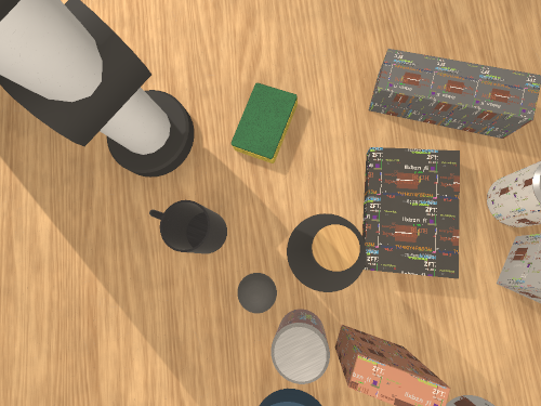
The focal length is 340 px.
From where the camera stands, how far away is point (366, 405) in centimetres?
47.8

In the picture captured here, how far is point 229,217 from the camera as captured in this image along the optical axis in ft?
1.778

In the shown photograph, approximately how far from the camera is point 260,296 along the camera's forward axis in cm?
46.2

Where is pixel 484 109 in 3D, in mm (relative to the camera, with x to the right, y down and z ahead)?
(275, -120, 461)

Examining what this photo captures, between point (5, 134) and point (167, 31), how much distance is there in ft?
1.151

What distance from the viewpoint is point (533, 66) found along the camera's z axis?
1.751 feet

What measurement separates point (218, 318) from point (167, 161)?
25.5cm

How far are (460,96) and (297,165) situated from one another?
0.774 feet

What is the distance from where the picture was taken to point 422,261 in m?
0.472

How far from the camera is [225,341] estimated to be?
0.511 m

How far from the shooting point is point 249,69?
0.581m

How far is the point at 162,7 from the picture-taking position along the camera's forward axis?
2.032 ft

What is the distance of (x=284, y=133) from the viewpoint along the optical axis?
53.7cm

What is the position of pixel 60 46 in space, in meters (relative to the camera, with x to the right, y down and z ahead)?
(-0.169, -0.125, 0.268)

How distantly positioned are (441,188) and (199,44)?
1.497 ft

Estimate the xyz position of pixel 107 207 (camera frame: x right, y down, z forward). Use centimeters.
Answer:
(-27.5, 0.8, 56.6)
